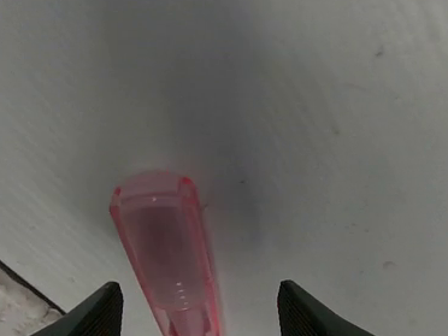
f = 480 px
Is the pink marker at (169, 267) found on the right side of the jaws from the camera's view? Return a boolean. False
